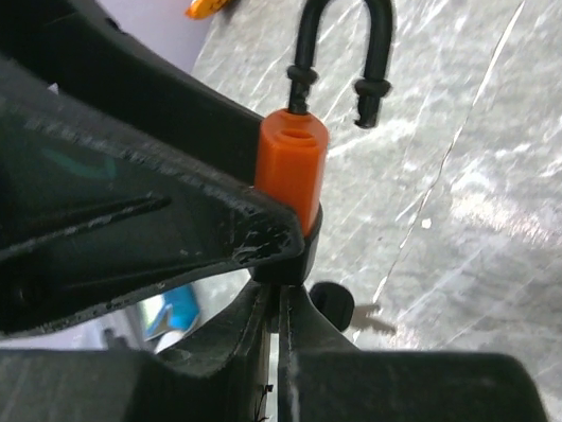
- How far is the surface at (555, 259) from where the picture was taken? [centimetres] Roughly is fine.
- roughly 19 centimetres
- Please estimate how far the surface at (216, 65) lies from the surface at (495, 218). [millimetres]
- roughly 465 millimetres
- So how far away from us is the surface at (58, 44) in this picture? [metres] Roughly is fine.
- roughly 0.14 metres
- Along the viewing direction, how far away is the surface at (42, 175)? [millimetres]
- roughly 100 millimetres
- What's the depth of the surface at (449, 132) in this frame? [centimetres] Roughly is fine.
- roughly 26 centimetres
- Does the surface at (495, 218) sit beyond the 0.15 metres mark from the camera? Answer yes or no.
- yes
